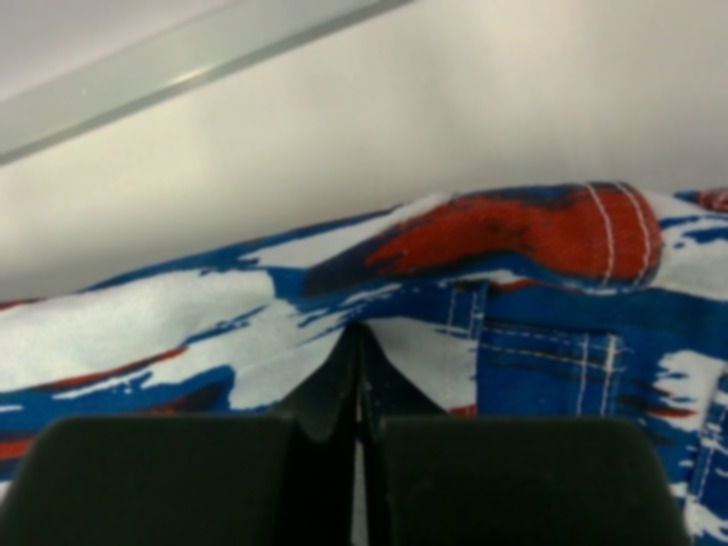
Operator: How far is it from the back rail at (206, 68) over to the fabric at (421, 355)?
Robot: 5.2 in.
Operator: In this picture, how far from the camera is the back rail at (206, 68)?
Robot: 6.5 in.
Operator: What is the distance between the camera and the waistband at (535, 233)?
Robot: 4.4 in.
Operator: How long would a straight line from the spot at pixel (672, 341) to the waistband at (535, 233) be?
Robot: 2.1 in.
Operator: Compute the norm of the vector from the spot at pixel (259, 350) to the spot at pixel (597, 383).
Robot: 4.0 in.
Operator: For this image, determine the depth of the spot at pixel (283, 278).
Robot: 4.7 in.
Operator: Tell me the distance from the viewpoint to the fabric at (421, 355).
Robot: 5.3 in.
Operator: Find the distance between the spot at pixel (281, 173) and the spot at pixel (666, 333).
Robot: 5.2 in.
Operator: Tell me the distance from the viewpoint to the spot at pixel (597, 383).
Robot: 5.1 in.
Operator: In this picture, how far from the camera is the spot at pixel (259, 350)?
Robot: 5.4 in.
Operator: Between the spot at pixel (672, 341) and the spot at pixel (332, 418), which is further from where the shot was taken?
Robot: The spot at pixel (672, 341).
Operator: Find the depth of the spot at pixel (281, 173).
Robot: 6.3 in.
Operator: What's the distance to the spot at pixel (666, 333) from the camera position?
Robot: 4.9 in.
